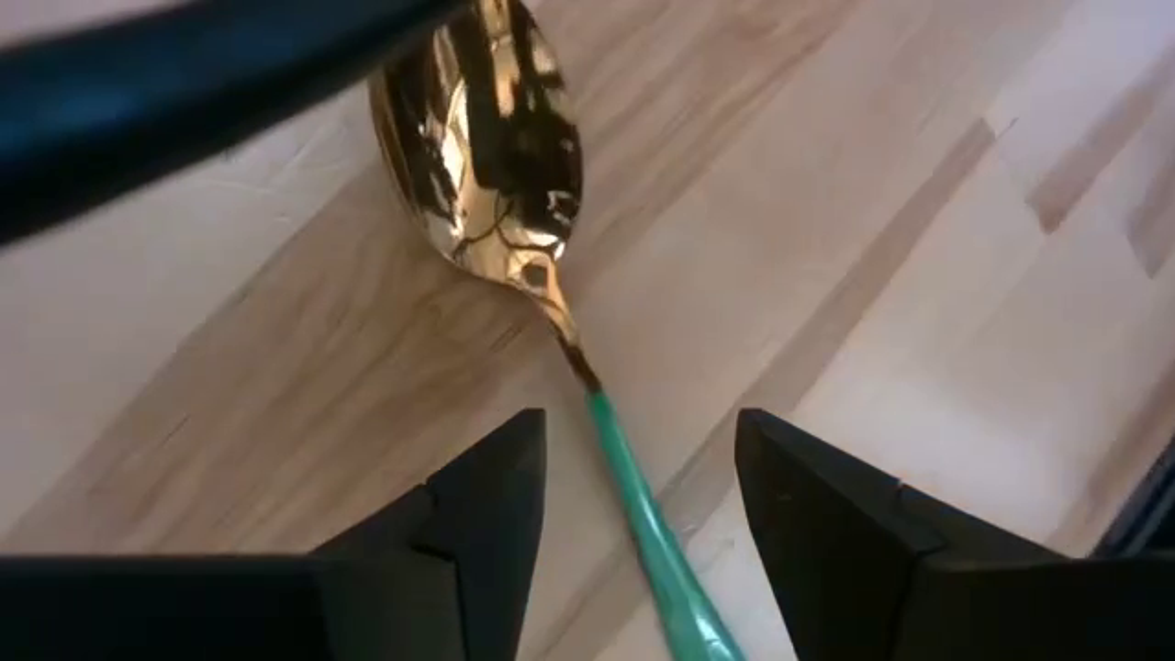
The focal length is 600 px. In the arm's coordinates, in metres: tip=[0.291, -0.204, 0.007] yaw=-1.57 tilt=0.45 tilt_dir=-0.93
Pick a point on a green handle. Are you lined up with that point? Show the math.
Green handle: pixel (641, 524)
Where the gripper would land: (600, 414)
Offset right in the picture ≈ 0.011 m
Offset up in the picture ≈ -0.027 m
Picture right, in the arm's axes = (cos(yaw), sin(yaw)) = (cos(-1.57), sin(-1.57)) = (0.001, -1.000)
Picture up, in the arm's axes = (-sin(yaw), cos(yaw)) = (1.000, 0.001)
Move = offset right × picture right + offset up × picture up = 0.011 × (0.001, -1.000) + (-0.027) × (1.000, 0.001) = (-0.027, -0.011) m
Target = tip + move = (0.291, -0.204) + (-0.027, -0.011) = (0.264, -0.215) m
Length of the move = √((-0.027)² + (-0.011)²) = 0.029 m
Lined up (within 0.02 m)? 0.029 ≥ 0.02, so no
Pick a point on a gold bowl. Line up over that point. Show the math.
Gold bowl: pixel (489, 156)
Where the gripper would land: (600, 414)
Offset right in the picture ≈ -0.027 m
Offset up in the picture ≈ 0.051 m
Picture right, in the arm's axes = (cos(yaw), sin(yaw)) = (cos(-1.57), sin(-1.57)) = (0.001, -1.000)
Picture up, in the arm's axes = (-sin(yaw), cos(yaw)) = (1.000, 0.001)
Move = offset right × picture right + offset up × picture up = -0.027 × (0.001, -1.000) + 0.051 × (1.000, 0.001) = (0.051, 0.027) m
Target = tip + move = (0.291, -0.204) + (0.051, 0.027) = (0.342, -0.177) m
Length of the move = √(0.051² + 0.027²) = 0.058 m
Lined up already (within 0.02 m)? 0.058 ≥ 0.02, so no
